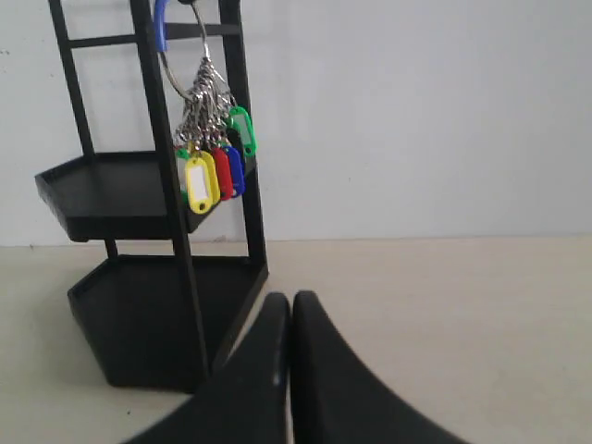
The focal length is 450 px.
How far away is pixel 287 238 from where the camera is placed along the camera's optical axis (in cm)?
73.9

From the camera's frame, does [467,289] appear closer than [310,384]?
No

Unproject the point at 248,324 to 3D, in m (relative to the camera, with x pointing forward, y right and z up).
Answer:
(0.529, -0.054, -0.140)

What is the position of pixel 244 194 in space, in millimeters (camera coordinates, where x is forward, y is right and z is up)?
(582, -64, 11)

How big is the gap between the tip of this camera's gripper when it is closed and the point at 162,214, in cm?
27.2

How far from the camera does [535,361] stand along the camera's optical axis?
43.3 cm

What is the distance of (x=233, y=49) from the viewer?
506mm

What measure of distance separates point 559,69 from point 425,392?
1.463 ft

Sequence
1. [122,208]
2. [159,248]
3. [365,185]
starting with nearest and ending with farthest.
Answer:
1. [122,208]
2. [365,185]
3. [159,248]

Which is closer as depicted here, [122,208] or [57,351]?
[122,208]

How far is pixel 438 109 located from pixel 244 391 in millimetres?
616

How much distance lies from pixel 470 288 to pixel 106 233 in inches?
16.58

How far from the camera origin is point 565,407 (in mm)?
378

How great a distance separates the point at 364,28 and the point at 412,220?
0.288 meters

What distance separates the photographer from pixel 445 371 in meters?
0.430

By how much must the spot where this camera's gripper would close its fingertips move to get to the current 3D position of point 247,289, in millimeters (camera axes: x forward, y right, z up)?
(447, -58, -76)

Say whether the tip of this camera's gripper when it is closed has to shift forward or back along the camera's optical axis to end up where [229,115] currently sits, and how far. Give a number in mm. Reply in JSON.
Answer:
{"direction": "forward", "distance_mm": 287}

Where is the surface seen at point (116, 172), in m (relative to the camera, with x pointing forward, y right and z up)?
(0.532, -0.208, 0.035)

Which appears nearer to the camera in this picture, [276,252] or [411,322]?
[411,322]

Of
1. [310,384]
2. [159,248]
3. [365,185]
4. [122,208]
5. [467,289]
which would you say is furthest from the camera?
[159,248]

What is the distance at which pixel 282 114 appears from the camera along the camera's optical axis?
2.173 feet

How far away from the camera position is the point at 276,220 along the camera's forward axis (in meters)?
0.730

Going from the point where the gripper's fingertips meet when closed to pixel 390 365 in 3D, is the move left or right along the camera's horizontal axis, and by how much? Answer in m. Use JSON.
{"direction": "right", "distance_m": 0.093}

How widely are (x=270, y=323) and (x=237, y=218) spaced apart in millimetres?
647

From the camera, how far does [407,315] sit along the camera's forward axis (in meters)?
0.518

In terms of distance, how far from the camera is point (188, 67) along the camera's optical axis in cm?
65.7

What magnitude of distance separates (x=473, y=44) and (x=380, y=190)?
0.754 feet
